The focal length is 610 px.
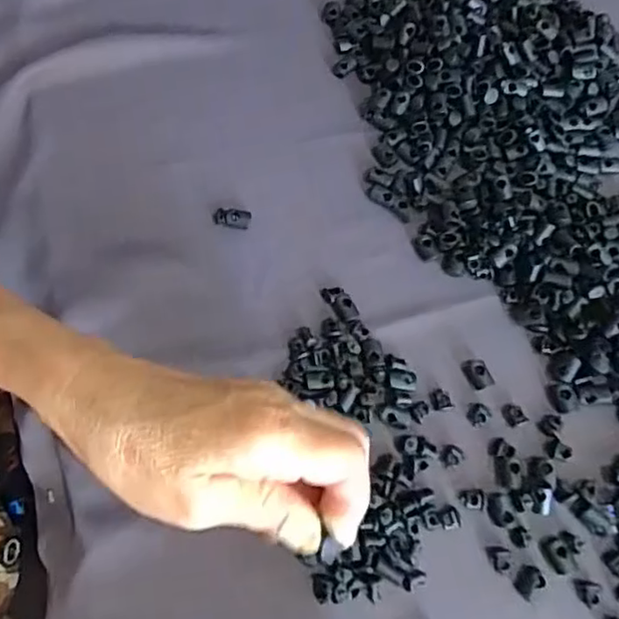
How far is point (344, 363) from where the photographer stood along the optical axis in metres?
0.339

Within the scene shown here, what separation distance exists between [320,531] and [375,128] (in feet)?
0.797

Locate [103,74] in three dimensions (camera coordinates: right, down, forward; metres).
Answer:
(-0.134, -0.153, 0.369)

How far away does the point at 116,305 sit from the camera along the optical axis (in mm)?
332

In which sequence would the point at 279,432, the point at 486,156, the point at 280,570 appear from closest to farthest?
the point at 279,432 < the point at 280,570 < the point at 486,156

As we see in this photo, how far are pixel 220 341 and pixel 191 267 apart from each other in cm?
4.5

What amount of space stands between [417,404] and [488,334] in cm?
6.0

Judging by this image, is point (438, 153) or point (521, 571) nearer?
point (521, 571)

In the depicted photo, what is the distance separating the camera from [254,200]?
0.362m

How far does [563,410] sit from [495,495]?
59 millimetres

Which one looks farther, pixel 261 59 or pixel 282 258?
pixel 261 59

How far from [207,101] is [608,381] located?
0.912ft

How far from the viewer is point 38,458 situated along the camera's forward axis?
34.1cm

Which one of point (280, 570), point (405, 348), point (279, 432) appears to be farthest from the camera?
point (405, 348)

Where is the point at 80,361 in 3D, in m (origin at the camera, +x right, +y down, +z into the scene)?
(-0.093, 0.020, 0.244)

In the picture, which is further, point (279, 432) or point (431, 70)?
point (431, 70)

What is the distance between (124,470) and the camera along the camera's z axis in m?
0.231

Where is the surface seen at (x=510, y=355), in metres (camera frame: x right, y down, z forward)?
(0.107, 0.022, 0.360)

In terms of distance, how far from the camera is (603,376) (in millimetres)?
355

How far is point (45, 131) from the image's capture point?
1.170 feet

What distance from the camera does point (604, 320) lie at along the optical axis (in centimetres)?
35.6

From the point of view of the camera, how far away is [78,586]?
0.989ft

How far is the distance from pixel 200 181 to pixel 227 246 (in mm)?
46
